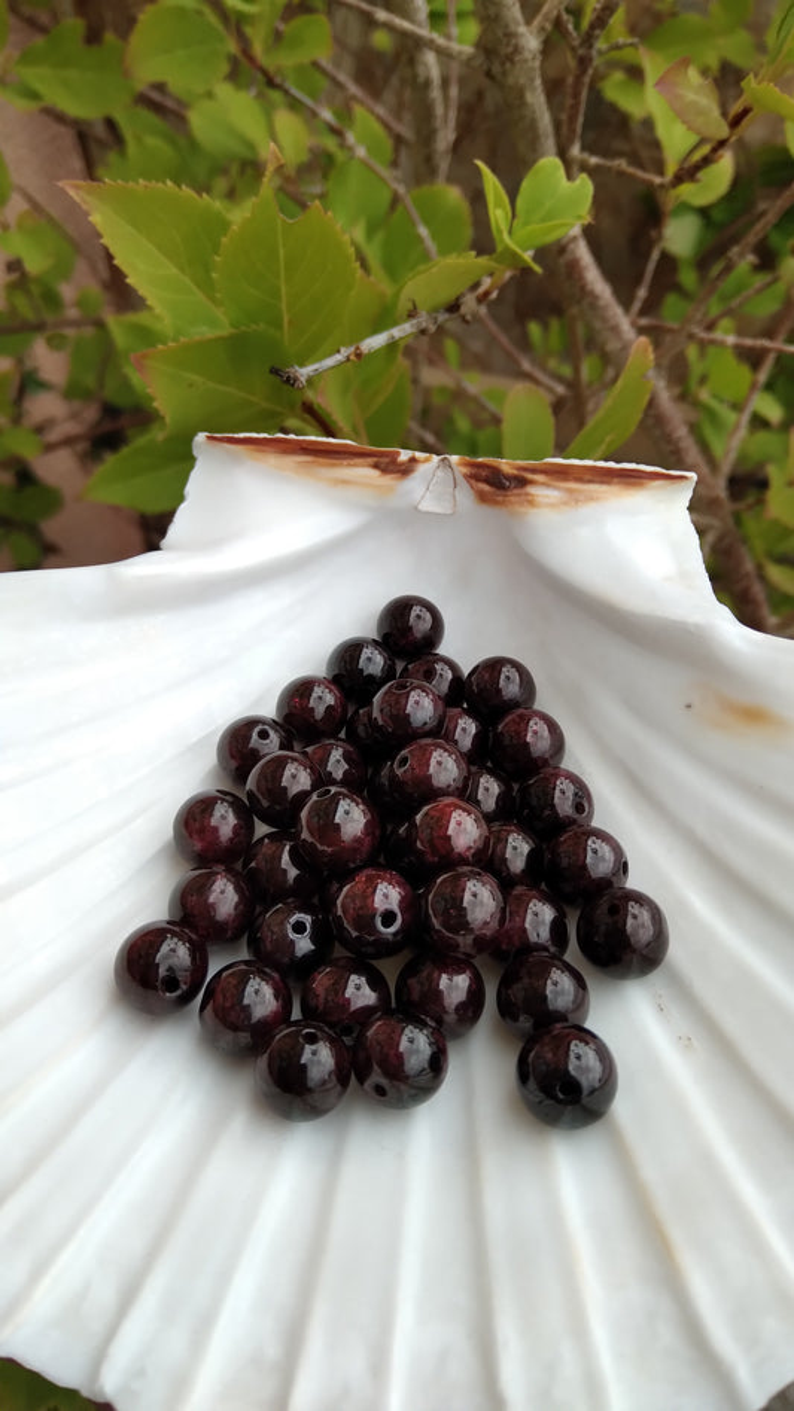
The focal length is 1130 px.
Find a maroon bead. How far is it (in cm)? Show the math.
Pixel: (566, 1076)
Edges: (542, 1030), (592, 1121)
Size in pixels = √((592 - 542)² + (1121 - 1030)²) = 104 px
True size ≈ 1.1 cm
Distance = focal length × true size / size in pixels = 1130 × 1.1 / 104 = 12.0 cm
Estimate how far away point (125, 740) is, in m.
0.150
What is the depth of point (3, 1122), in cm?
12.4
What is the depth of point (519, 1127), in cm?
12.6
